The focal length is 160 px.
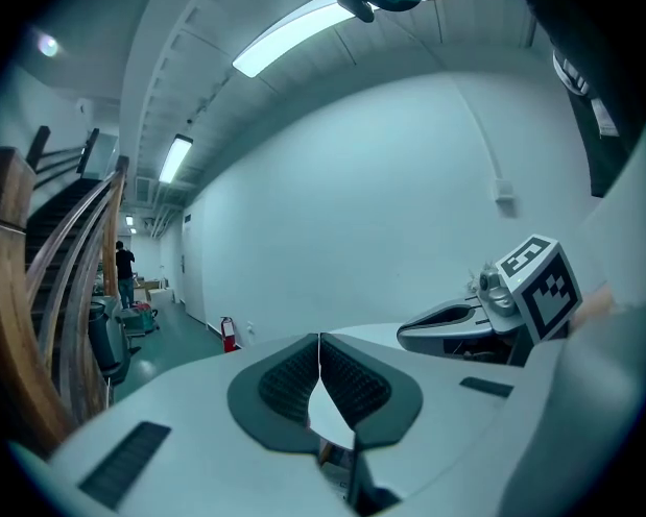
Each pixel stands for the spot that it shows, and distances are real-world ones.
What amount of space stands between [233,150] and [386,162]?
1902mm

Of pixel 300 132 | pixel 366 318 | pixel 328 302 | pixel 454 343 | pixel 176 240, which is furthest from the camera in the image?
pixel 176 240

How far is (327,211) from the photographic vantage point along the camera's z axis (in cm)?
92.7

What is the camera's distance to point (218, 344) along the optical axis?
1689 mm

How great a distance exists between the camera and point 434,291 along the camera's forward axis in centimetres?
64.4

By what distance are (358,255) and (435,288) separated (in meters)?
0.413

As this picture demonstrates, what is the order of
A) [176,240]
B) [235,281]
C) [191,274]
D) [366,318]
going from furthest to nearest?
[176,240] > [191,274] > [235,281] > [366,318]

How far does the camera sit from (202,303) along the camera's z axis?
203.0cm

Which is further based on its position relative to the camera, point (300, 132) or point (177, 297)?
point (177, 297)

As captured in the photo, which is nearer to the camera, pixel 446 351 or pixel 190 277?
pixel 446 351

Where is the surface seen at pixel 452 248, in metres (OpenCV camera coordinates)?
(0.582, -0.042, 0.601)

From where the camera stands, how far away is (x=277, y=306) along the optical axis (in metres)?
1.170

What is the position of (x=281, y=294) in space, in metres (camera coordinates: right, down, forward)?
(-0.311, 0.270, 1.142)

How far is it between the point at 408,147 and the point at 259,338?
1801 millimetres

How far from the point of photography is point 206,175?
6.681ft

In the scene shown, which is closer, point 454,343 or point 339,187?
point 454,343

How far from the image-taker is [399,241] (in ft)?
2.385

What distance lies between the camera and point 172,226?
332.6 cm

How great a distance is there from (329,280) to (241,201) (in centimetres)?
121.2

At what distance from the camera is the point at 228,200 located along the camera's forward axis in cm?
158.6

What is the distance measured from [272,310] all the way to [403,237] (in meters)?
1.057

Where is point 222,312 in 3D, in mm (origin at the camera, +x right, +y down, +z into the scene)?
(-1221, 667, 1688)

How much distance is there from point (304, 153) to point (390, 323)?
1.206m
